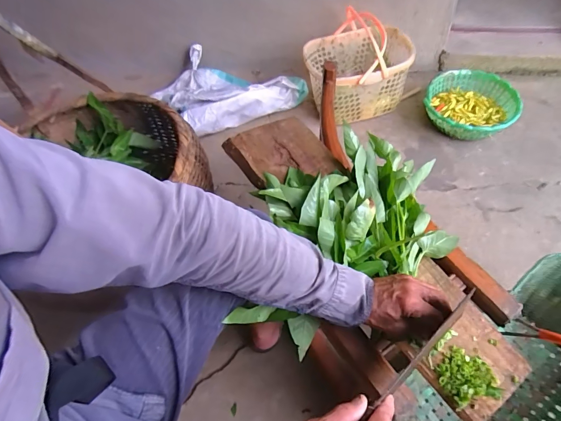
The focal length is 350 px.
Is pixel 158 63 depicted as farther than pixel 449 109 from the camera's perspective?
Yes

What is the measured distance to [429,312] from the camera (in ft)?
1.471

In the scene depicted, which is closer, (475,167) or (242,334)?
(242,334)

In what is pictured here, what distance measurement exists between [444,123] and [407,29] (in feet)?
1.567

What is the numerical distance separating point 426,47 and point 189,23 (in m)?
1.003

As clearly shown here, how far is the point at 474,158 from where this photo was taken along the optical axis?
119.9cm

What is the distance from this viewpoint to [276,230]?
43.1cm

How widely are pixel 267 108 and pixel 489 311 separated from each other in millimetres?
1063

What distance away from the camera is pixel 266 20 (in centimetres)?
147.0

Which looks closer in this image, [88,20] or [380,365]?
[380,365]

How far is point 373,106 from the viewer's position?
52.47 inches

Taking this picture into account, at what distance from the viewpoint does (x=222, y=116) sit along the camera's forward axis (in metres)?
1.330

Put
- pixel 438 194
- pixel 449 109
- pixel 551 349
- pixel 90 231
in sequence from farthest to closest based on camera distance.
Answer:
pixel 449 109 > pixel 438 194 > pixel 551 349 > pixel 90 231

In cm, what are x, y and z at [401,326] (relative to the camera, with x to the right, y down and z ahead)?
(16.7, 16.0, 47.1)

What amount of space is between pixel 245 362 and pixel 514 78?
1.598 metres

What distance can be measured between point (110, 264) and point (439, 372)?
0.447 metres

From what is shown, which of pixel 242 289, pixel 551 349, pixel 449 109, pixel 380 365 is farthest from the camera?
pixel 449 109

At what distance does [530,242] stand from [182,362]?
1.018 m

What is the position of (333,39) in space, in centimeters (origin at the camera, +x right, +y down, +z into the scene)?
(21.1, -66.4, 136.2)

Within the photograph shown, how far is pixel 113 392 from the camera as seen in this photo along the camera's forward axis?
453 mm

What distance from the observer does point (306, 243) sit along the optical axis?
0.475 meters

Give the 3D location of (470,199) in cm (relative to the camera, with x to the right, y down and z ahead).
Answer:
(62.2, -3.6, 110.4)

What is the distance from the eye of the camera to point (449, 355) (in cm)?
49.5
